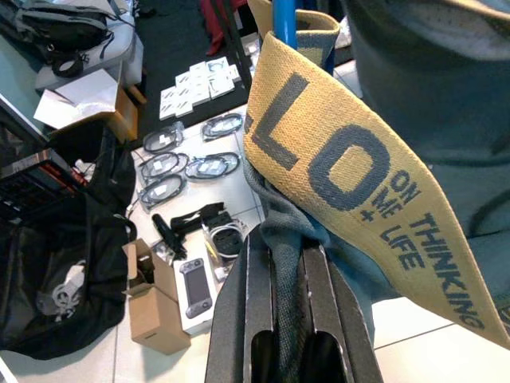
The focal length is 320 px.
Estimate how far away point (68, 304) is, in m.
1.017
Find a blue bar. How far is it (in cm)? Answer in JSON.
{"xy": [282, 31], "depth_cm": 8.0}
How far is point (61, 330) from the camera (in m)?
0.906
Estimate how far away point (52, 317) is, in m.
1.003
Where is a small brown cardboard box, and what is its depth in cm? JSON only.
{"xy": [156, 329], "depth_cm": 79.6}
